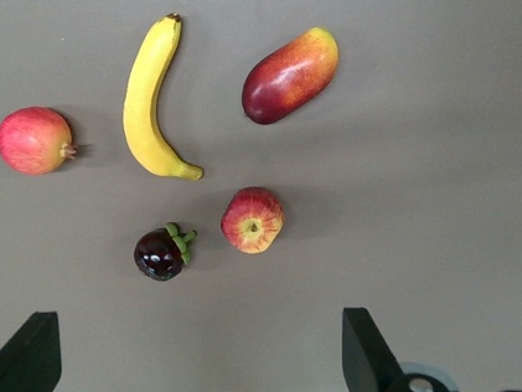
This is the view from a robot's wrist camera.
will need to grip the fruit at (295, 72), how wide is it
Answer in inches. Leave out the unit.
2.4
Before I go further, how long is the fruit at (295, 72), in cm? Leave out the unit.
11.7
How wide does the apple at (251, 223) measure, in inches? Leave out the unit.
2.5
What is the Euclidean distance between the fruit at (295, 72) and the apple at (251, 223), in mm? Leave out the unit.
172
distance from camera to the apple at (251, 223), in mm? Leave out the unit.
532
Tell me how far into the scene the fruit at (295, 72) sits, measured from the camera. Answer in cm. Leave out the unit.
49.4
